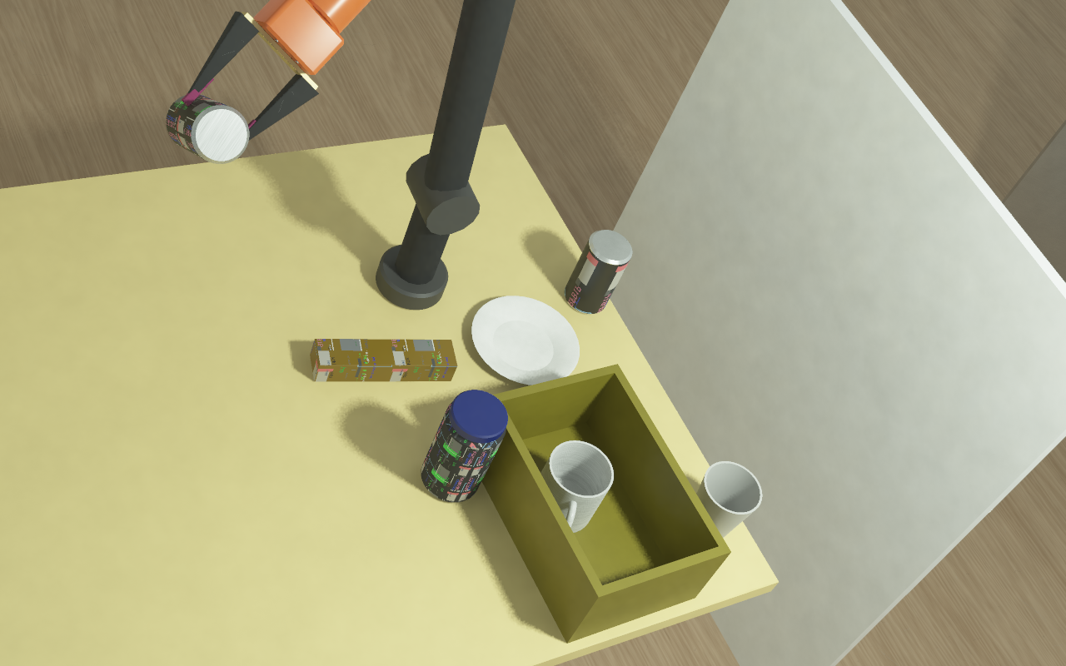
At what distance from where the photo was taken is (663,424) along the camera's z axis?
6.820 ft

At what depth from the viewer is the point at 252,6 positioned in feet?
11.301

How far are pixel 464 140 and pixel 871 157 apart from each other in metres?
0.681

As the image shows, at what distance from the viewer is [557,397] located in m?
1.929

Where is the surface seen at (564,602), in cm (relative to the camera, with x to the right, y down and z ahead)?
(3.8, 33.0, 179.8)

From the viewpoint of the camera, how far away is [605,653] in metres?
2.645

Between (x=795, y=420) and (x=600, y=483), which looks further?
(x=795, y=420)

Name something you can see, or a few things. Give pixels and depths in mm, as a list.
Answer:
- cup [729,494]: 1977 mm

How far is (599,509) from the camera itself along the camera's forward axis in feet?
6.396

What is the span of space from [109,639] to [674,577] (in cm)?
66.6

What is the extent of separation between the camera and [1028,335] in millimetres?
1988

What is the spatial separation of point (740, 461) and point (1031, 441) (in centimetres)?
66.7

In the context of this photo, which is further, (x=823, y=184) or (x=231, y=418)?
(x=823, y=184)

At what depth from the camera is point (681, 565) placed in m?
1.788

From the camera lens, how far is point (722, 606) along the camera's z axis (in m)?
1.943

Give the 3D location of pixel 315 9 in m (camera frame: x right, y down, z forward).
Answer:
(-0.249, -0.370, 1.682)

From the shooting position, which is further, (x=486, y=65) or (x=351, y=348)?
(x=351, y=348)

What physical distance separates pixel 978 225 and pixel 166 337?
3.640 ft
